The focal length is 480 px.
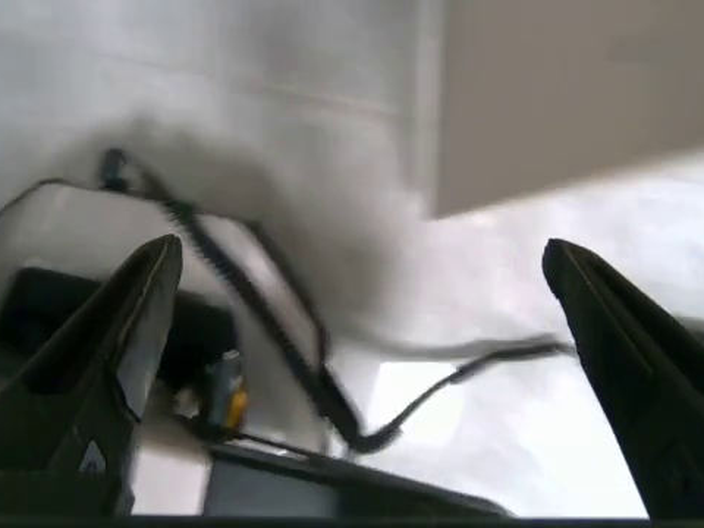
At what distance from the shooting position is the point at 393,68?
28.19 inches

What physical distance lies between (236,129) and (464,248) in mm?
391

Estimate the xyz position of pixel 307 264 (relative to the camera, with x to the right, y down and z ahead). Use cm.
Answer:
(-6.9, 0.1, 73.7)

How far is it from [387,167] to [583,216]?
0.291 meters

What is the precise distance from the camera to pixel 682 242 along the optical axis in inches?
27.62

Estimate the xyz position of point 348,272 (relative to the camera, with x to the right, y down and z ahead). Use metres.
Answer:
(-0.006, 0.012, 0.734)

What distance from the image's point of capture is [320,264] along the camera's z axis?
2.412 feet

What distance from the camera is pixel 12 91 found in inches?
30.07

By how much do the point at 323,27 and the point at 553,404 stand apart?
66.4 cm

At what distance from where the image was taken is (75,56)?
74.7 cm

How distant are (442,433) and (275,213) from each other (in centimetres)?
42.4

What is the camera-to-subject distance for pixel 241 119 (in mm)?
732

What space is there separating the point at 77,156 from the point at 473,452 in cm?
77.9

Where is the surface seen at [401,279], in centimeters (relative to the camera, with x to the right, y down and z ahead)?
(7.4, 2.3, 72.8)

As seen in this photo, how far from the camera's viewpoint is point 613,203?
70.5 cm

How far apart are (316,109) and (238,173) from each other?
0.508ft

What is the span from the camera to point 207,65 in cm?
73.4

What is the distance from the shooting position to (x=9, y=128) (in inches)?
30.35
